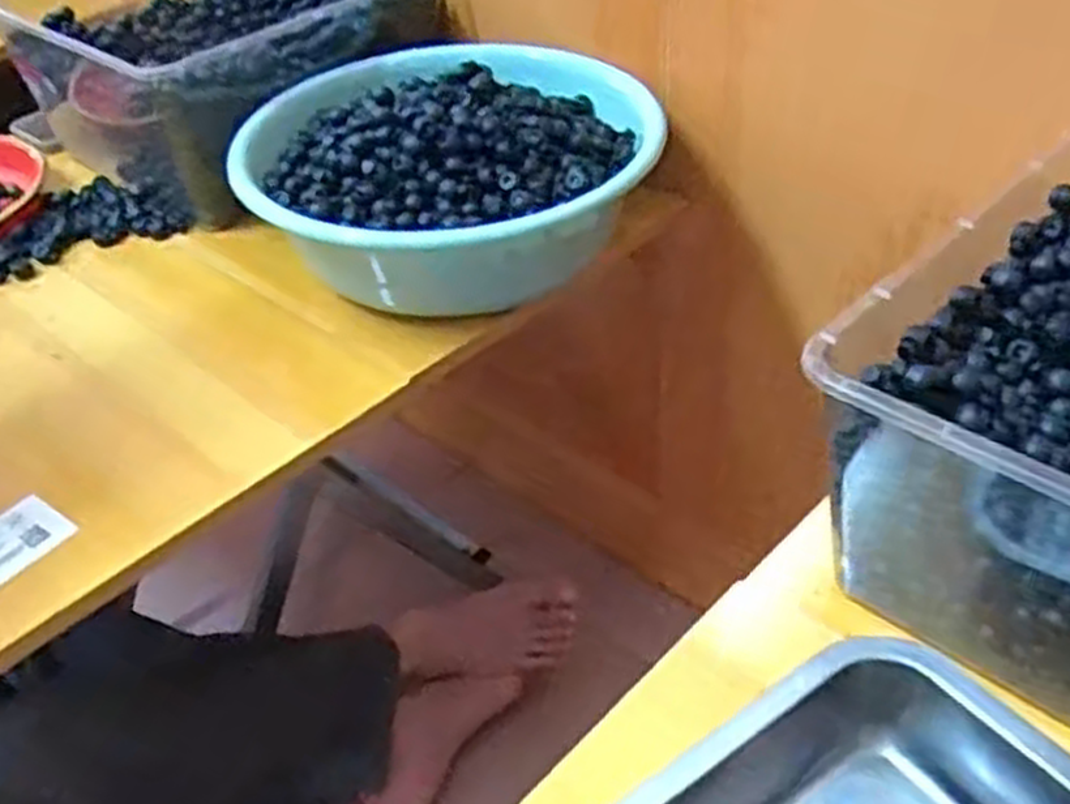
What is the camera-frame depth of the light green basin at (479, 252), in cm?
76.7
